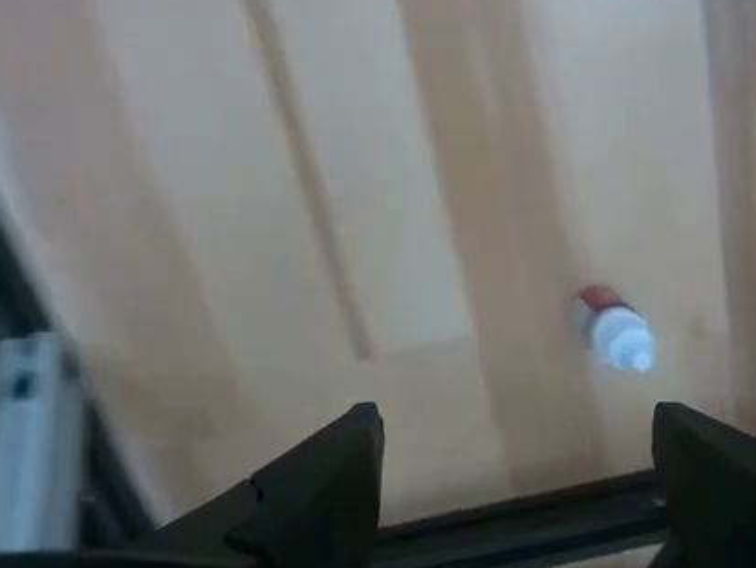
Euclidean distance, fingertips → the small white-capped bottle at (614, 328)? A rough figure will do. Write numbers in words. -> Seven centimetres.
